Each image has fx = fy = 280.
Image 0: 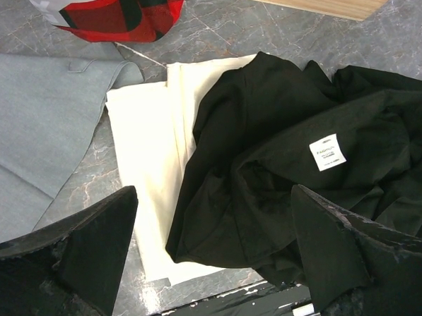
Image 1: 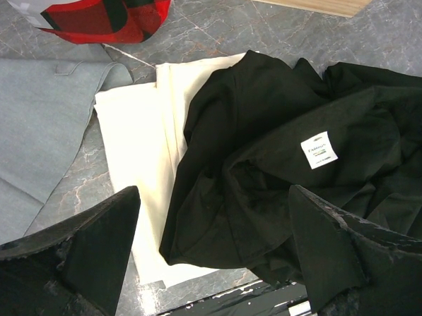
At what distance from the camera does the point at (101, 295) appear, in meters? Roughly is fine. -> 0.10
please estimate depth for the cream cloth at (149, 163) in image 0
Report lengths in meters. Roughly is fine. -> 0.32
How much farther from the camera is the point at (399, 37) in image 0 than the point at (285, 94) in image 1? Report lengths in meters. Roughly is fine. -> 0.10
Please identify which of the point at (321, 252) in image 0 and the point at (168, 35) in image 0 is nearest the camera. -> point at (321, 252) in image 0
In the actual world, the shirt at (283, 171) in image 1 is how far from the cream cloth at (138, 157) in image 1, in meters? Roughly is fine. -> 0.16
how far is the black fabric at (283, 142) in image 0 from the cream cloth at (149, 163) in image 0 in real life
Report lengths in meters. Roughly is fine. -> 0.15
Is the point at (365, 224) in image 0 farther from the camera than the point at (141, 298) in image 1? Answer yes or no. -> no
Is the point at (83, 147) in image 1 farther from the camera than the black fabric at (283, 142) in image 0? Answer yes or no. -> yes
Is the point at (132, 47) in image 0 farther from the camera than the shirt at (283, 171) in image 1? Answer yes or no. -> yes
